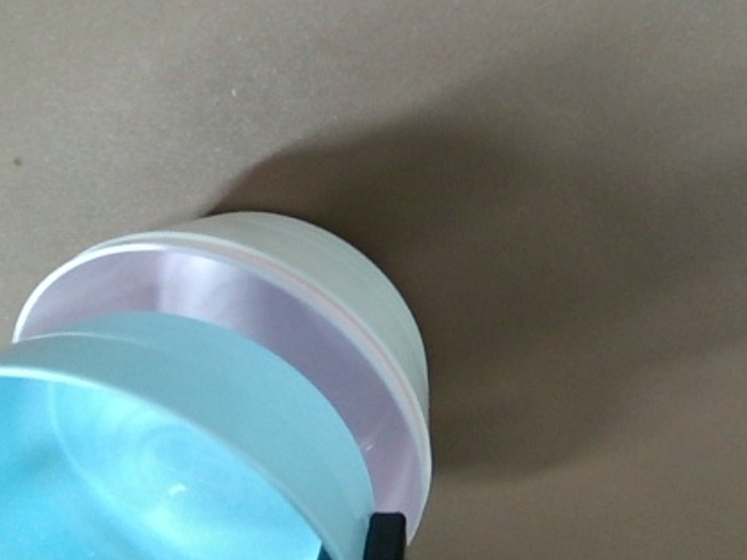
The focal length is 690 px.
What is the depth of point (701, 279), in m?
0.186
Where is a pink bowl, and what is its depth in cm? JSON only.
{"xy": [239, 311], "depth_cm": 18.2}
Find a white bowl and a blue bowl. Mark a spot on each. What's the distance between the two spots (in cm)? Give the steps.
White bowl: pixel (378, 318), depth ≈ 18.0 cm
Blue bowl: pixel (52, 494), depth ≈ 17.6 cm
Difference across the image ≈ 9.5 cm
Depth difference = 18.0 − 17.6 = 0.4 cm
Distance = √(difference across the image² + depth difference²) = √(9.5² + 0.4²) = 9.5 cm
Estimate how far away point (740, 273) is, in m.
0.183
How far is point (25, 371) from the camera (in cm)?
11.6
